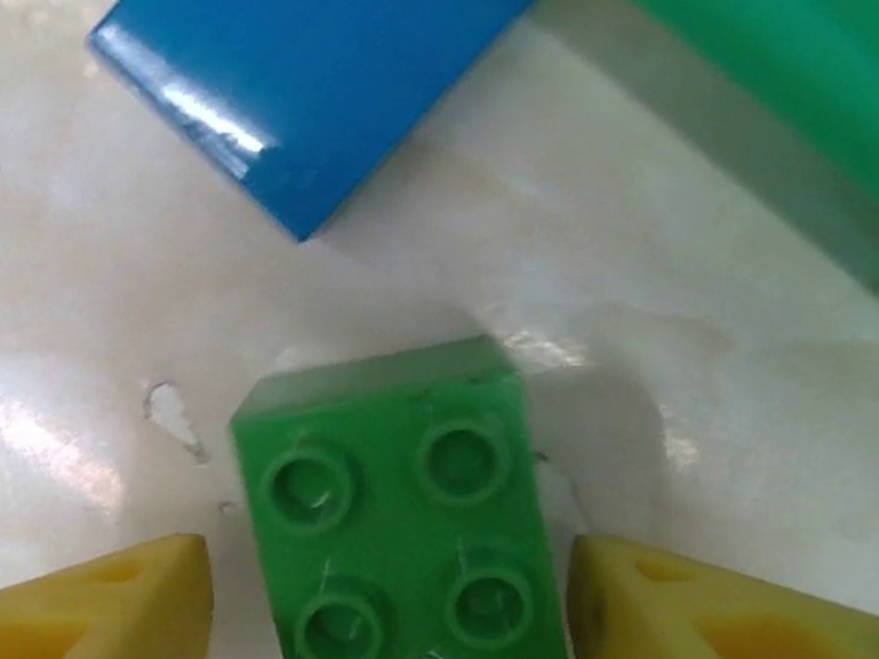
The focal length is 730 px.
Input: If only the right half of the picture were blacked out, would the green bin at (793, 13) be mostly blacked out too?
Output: yes
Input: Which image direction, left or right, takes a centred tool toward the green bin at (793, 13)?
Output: right
